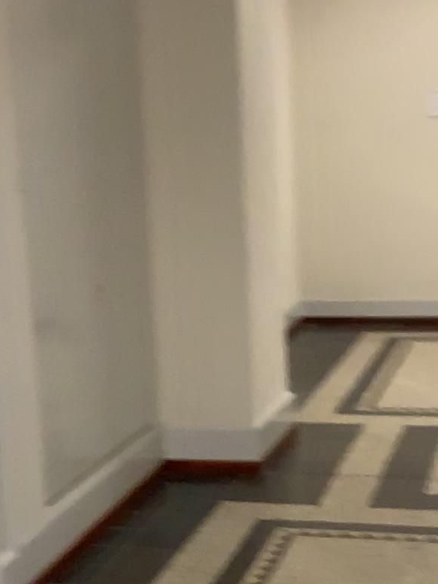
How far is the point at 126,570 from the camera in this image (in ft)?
13.6

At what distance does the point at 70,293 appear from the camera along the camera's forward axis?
4.49 meters

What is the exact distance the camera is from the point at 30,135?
13.6 feet

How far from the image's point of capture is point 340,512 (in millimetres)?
4608

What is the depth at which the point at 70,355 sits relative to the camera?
4.48 metres
